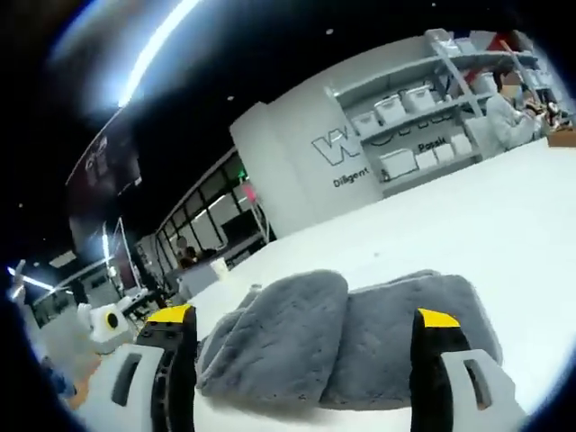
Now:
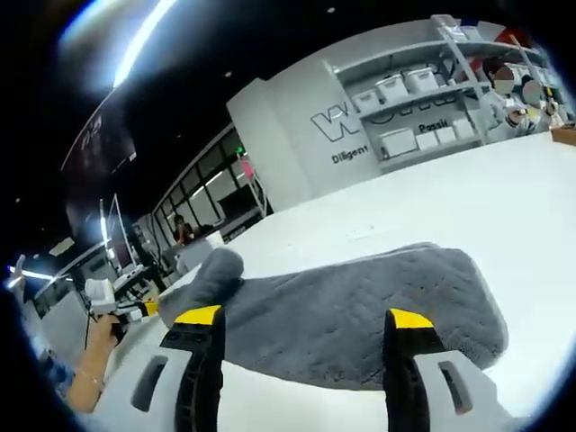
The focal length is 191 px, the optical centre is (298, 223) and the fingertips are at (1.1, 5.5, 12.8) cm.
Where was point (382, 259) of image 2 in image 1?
[387, 288]
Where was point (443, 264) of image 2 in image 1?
[446, 291]
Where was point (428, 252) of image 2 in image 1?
[432, 280]
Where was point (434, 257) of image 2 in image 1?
[438, 285]
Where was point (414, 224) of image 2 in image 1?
[416, 251]
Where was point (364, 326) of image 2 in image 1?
[370, 353]
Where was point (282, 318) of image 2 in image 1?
[292, 345]
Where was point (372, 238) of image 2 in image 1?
[376, 267]
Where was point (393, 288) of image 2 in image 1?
[398, 317]
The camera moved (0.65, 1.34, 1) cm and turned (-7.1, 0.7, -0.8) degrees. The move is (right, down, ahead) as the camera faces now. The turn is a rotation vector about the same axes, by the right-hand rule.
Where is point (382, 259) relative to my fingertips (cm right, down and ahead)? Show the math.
Match in image 1: (387, 288)
Lens distortion: too large to triangulate
Depth by eye ≈ 23.0 cm
Right of the camera ≈ 10.9 cm
Down from the camera ≈ 4.7 cm
From the fingertips = (right, down, depth) − fingertips = (10.9, 4.7, 23.0) − (1.1, 5.5, 12.8) = (9.8, -0.8, 10.2) cm
Between the fingers? no
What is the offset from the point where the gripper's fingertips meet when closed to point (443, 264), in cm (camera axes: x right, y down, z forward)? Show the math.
Match in image 1: (446, 291)
Lens distortion: too large to triangulate
Depth by eye ≈ 16.1 cm
Right of the camera ≈ 15.8 cm
Down from the camera ≈ 4.4 cm
From the fingertips = (right, down, depth) − fingertips = (15.8, 4.4, 16.1) − (1.1, 5.5, 12.8) = (14.7, -1.1, 3.3) cm
Between the fingers? no
